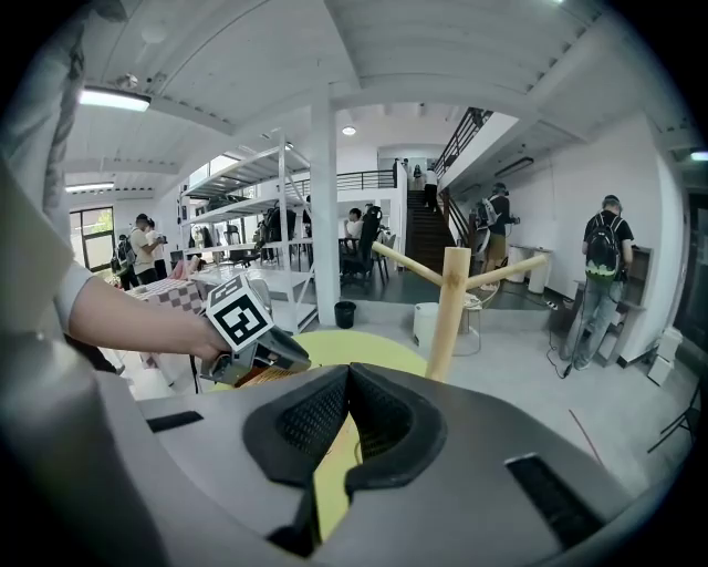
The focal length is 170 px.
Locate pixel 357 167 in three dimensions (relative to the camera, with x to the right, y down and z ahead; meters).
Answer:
(0.198, -4.726, 6.264)

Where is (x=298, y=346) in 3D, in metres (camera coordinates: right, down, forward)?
(-0.105, 0.126, 0.300)

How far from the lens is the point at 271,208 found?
1.272 metres

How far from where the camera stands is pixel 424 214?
4892 mm

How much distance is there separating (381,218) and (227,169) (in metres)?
1.866

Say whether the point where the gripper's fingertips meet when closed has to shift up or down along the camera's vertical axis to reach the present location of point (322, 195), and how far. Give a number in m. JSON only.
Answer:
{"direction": "up", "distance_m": 0.936}

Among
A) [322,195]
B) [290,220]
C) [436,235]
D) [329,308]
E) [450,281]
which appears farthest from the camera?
[436,235]

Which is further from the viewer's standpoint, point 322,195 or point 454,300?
point 322,195

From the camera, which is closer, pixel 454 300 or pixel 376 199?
pixel 454 300

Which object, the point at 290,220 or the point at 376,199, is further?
the point at 376,199

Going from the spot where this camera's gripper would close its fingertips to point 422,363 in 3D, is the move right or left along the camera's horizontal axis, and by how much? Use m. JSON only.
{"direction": "right", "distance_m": 0.209}

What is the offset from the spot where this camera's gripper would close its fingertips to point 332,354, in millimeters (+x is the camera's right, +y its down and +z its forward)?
(-59, 185, 398)

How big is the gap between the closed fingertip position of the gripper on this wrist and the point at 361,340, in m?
0.493

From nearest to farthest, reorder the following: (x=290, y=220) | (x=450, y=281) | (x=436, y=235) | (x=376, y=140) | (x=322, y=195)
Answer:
1. (x=450, y=281)
2. (x=290, y=220)
3. (x=322, y=195)
4. (x=436, y=235)
5. (x=376, y=140)

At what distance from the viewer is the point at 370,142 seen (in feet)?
19.006

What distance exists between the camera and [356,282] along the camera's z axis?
2.353m

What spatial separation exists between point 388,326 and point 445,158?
18.868 feet

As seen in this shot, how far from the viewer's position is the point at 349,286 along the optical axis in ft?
8.135

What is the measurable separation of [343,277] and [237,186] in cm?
200.6

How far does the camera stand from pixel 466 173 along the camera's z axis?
3038 mm

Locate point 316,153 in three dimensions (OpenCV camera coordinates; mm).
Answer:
(-384, -1346, 1507)

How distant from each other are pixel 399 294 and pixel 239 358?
2170 mm

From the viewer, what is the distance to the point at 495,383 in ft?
3.305

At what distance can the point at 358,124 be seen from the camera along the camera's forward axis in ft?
15.456

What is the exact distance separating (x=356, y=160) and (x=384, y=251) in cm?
784.7

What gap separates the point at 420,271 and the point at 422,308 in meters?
1.521

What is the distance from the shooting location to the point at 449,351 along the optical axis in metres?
0.136
